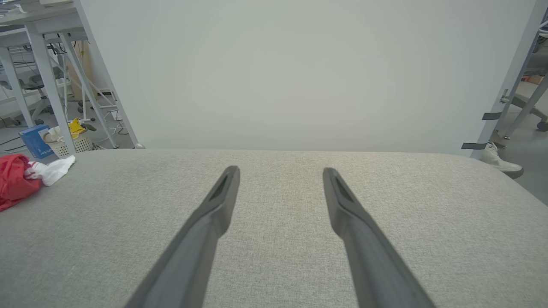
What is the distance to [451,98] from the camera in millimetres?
544

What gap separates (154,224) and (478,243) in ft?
1.38

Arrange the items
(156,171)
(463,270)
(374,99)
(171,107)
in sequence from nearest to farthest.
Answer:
(463,270) → (156,171) → (374,99) → (171,107)

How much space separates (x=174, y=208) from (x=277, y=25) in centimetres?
49.3

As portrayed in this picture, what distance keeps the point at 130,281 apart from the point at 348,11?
2.113 ft

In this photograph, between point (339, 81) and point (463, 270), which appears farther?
point (339, 81)

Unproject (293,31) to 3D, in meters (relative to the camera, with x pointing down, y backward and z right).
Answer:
(-0.313, -0.536, 0.050)

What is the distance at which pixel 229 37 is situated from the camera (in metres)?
0.57

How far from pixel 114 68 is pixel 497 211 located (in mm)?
1023

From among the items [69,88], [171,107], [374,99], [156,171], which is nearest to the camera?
[156,171]

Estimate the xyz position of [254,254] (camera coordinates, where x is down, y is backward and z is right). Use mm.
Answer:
(121, -251, -23)

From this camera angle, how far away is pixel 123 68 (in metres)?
0.69

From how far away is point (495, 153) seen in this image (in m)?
0.73

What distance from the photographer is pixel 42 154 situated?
1.40 meters

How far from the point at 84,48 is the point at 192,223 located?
3163 mm

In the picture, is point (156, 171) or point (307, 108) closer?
point (156, 171)

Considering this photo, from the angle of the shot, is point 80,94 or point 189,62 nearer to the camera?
point 189,62

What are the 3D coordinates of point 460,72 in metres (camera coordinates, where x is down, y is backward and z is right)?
(-0.201, -0.510, 0.465)

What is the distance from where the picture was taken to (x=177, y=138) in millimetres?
799

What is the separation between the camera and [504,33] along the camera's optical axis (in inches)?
17.69

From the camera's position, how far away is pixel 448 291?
0.661ft

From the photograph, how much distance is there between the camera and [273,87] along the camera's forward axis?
0.62 meters

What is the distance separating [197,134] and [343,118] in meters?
0.51
